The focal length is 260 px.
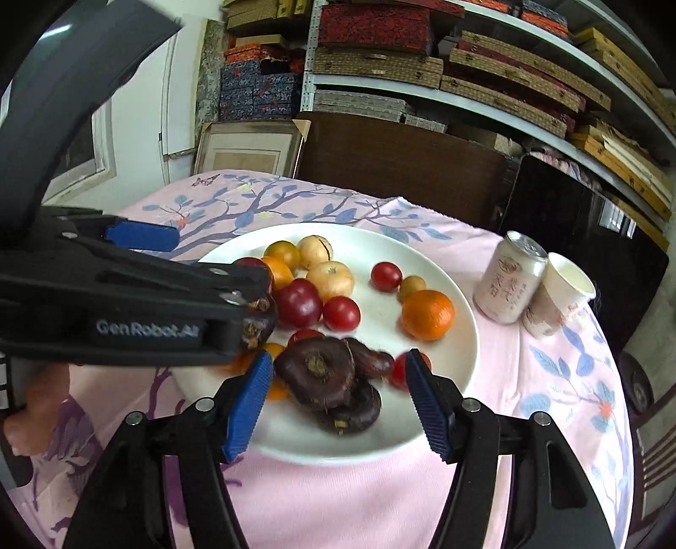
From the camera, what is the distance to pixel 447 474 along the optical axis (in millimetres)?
130

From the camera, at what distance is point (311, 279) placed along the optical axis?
0.223 metres

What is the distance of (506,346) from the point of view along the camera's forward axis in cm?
22.4

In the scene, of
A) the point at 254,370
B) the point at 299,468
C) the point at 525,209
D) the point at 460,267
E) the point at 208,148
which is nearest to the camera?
the point at 254,370

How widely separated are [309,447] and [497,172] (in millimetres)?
1024

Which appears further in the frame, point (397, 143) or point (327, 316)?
point (397, 143)

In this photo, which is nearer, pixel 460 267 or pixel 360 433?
pixel 360 433

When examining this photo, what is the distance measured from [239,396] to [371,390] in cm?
9.1

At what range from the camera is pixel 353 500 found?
0.117 meters

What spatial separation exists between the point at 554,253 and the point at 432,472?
26.1 centimetres

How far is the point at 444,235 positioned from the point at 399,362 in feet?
0.945

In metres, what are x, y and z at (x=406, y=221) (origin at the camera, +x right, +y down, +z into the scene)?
(0.109, -0.108, 0.404)

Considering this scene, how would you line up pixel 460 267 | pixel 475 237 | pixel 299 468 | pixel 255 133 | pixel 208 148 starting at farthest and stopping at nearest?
pixel 208 148
pixel 255 133
pixel 475 237
pixel 460 267
pixel 299 468

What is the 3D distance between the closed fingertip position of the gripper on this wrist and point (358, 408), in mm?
34

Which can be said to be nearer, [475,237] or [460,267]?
[460,267]

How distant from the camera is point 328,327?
8.22 inches

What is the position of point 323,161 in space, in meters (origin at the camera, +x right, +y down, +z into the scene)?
(-0.071, -0.539, 1.014)

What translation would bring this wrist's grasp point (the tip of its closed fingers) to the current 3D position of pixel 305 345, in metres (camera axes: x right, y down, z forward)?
(-0.020, -0.005, 0.008)

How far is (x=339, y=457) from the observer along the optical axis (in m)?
0.109

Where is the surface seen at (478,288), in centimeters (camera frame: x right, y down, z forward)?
(16.0, 0.0, 27.1)

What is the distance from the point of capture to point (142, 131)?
814 mm

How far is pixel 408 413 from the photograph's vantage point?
0.152 m

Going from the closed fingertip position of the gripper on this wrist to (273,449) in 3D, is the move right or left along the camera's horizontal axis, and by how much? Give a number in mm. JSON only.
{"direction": "left", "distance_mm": 34}

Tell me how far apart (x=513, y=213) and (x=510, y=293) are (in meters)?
0.739

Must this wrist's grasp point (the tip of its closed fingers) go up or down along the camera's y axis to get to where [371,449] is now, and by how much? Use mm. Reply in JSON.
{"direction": "down", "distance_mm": 49}

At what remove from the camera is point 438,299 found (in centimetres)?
19.9

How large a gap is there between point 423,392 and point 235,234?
0.313 m
